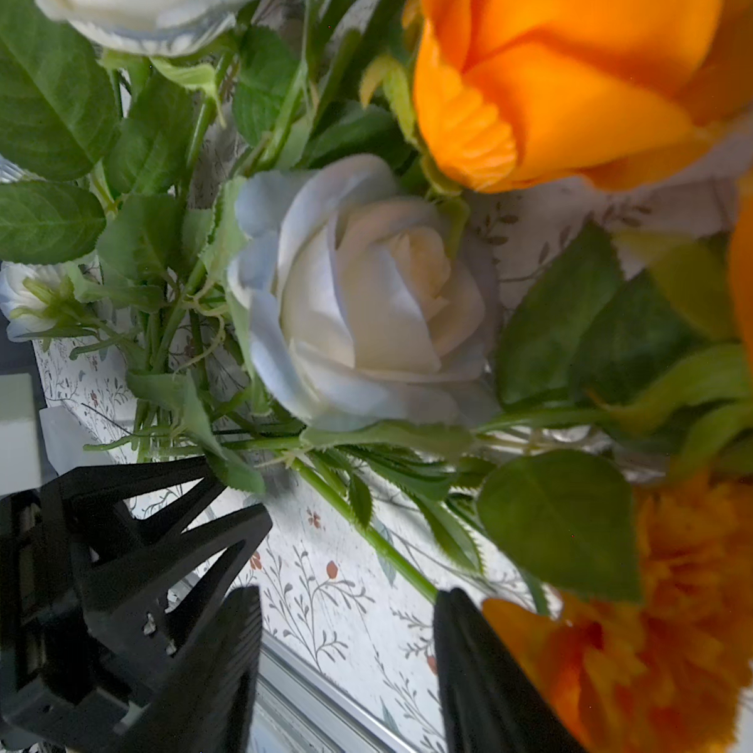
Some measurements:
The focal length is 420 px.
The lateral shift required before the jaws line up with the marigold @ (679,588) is 66mm to the right.
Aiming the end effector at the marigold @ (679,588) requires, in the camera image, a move up.
